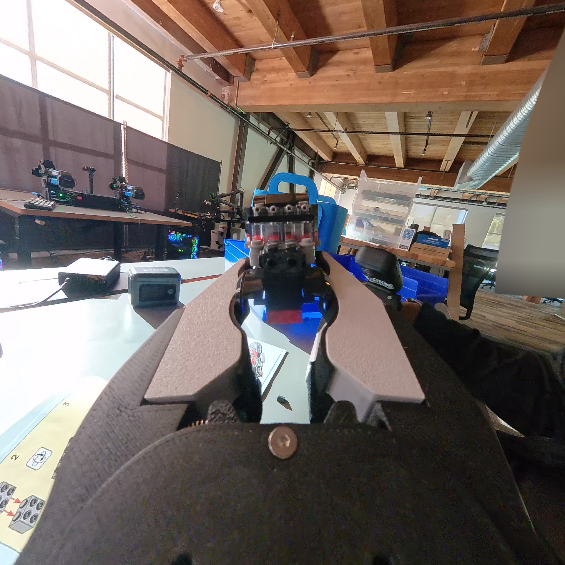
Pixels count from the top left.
Comparing how far the point at x=484, y=250 and the point at x=468, y=333 are from the camera, the farther is the point at x=484, y=250.
The distance separating the point at x=484, y=250 and the point at x=187, y=44 is roughly 4.89 m.
Along the optical axis, the point at x=214, y=101 is offset behind the point at x=336, y=44 by 1.11 m.
Between the point at x=28, y=427 and the point at x=142, y=138, the one more in the foreground is the point at x=28, y=427.
Relative to the camera, the point at x=187, y=44 sits at a depth of 3.62 m.
